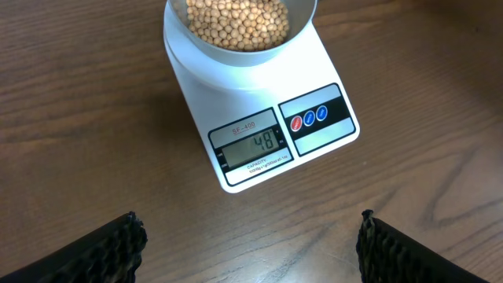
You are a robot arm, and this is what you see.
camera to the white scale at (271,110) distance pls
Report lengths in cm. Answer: 24.7 centimetres
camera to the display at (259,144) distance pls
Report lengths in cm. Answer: 24.2 centimetres
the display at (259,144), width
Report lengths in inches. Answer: 0.8 inches
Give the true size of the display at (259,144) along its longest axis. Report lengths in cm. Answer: 5.2 centimetres
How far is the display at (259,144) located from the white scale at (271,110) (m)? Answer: 0.035 metres
